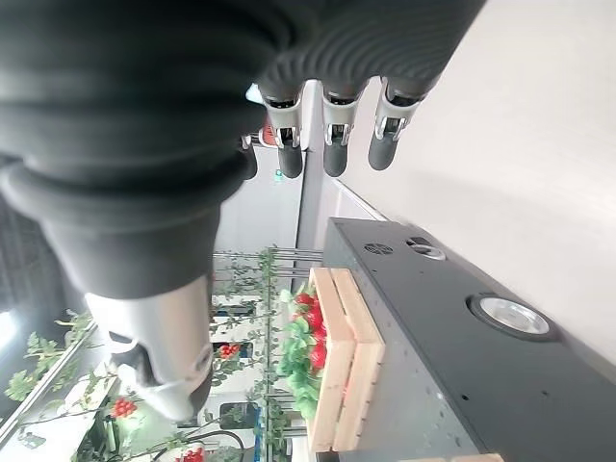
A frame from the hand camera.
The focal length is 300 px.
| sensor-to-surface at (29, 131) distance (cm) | 4.6 |
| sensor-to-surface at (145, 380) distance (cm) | 6.8 |
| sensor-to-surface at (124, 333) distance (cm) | 6.2 |
